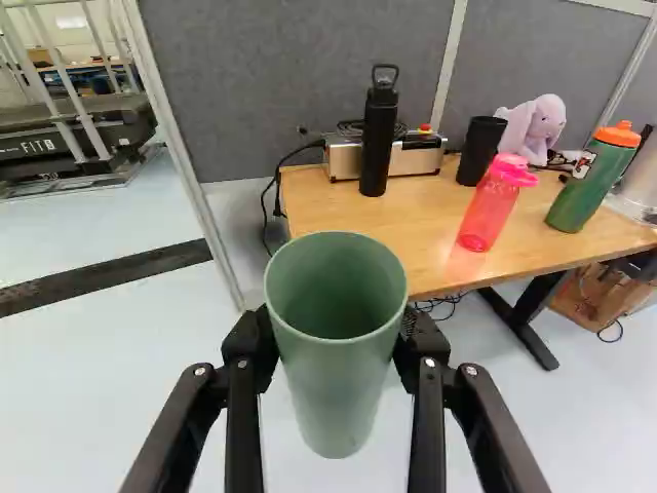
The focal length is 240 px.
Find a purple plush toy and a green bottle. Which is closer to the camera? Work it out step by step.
Purple plush toy: pixel (534, 128), depth ≈ 73.8 cm
Green bottle: pixel (592, 180), depth ≈ 46.0 cm
Comparison: 46.0 < 73.8
Closer to the camera: green bottle
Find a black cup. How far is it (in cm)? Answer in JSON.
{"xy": [479, 149], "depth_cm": 63.8}
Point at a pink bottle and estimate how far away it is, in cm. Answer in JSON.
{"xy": [492, 204], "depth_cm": 42.0}
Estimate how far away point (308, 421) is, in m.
0.162
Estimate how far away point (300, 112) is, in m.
0.768
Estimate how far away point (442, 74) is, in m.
0.790
